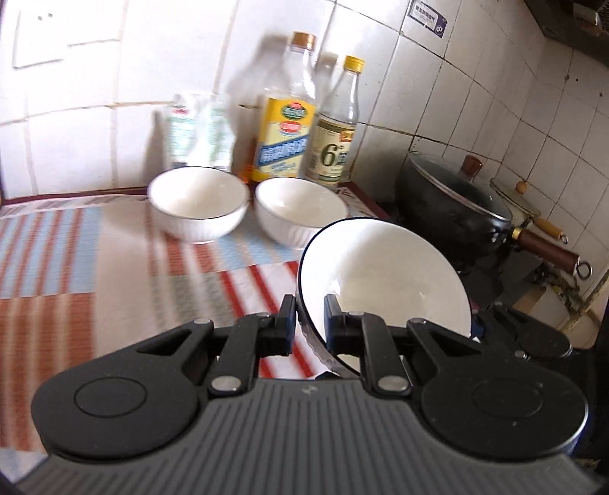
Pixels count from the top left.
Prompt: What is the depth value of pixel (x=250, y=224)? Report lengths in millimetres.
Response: 373

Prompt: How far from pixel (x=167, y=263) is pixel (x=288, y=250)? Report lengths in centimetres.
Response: 14.8

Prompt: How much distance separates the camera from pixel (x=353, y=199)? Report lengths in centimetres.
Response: 52.2

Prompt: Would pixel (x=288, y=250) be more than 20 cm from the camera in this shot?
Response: Yes.

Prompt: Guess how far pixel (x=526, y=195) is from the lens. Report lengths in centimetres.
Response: 82.1

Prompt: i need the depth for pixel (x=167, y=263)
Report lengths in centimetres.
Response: 28.1

